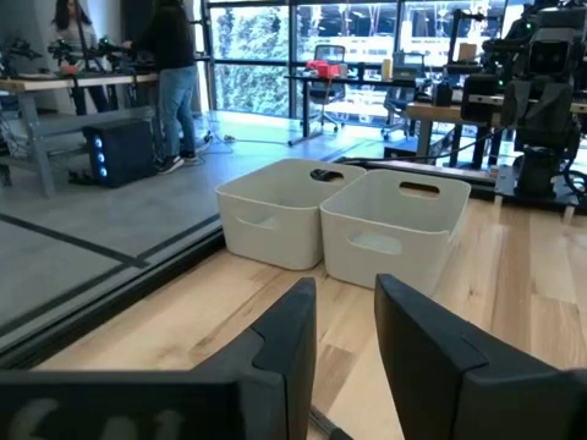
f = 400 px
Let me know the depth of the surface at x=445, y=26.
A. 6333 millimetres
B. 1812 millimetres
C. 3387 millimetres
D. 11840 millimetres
C
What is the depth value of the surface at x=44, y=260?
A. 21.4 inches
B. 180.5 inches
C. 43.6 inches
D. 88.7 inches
D
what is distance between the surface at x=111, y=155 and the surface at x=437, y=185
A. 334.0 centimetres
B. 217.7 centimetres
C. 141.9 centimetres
A
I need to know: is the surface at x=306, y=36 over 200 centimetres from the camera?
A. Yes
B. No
A
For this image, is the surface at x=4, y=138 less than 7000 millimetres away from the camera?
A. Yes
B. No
A
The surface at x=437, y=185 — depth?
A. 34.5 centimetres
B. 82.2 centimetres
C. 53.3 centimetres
C
